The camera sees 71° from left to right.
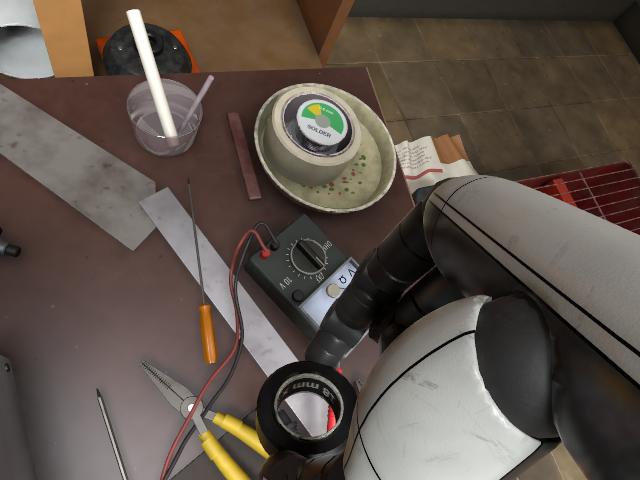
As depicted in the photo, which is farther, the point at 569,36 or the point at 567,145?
the point at 569,36

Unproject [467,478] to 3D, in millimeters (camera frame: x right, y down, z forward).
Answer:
(33, 54, 101)

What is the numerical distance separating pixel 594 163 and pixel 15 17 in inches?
58.44

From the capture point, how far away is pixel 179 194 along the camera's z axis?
37.7cm

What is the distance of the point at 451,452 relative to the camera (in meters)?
0.10

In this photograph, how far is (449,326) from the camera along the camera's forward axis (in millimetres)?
104

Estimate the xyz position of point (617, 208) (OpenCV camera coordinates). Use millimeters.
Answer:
(764, -81, 1153)

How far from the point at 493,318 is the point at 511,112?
1423 mm

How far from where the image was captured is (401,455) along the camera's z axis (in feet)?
0.35

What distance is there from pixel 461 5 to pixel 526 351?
155.0cm

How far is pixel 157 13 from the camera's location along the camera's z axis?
72.9cm

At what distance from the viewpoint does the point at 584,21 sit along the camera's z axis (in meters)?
1.70

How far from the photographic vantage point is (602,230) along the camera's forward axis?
99mm

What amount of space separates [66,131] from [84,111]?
26mm

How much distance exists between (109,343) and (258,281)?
11.5cm

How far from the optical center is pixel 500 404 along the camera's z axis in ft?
0.31

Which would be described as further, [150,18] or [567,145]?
[567,145]

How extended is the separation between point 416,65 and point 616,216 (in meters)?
0.67

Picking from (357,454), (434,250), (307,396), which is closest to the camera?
(357,454)

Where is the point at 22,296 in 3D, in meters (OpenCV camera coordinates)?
(-0.206, 0.039, 0.311)

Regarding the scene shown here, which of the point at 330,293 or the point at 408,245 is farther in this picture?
the point at 330,293

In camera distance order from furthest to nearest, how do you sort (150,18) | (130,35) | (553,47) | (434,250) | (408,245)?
(553,47), (150,18), (130,35), (408,245), (434,250)

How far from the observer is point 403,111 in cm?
120.8
